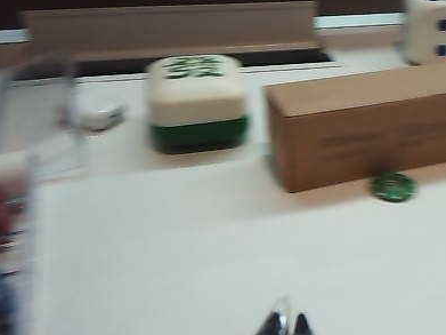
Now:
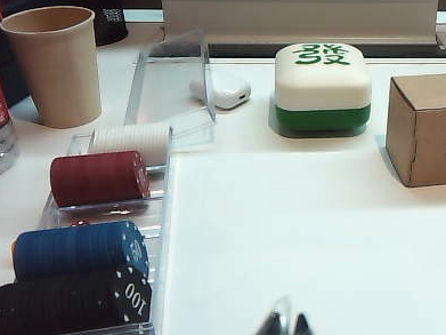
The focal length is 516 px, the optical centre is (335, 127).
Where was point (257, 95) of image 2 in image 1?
[131, 112]
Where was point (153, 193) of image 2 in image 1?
[15, 227]
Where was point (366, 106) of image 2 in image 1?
[243, 117]
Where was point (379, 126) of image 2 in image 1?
[259, 135]
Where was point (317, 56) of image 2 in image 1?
[188, 69]
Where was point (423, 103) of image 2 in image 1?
[294, 110]
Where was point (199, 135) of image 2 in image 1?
[67, 160]
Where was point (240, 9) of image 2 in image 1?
[111, 24]
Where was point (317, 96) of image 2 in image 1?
[192, 110]
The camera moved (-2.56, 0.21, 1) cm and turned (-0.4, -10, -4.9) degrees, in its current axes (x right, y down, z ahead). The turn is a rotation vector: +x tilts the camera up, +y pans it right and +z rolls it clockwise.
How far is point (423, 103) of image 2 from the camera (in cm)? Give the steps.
Same point in image 1: (294, 110)
Lens distortion: small
Without the rotation = (294, 110) rotated by (0.4, 10, 4.9) degrees = (386, 107)
Shift in x = 386 - 423 = -37 px
Pixels from centre = 386 - 335 = 51 px
Depth = (focal length · move right - pixels from centre · move ahead) / shift = (516 · (-2.56) - 51 · 1) / (-37) = (-1320.96 - 51) / (-37) = -1371.96 / (-37) = 37.1 cm
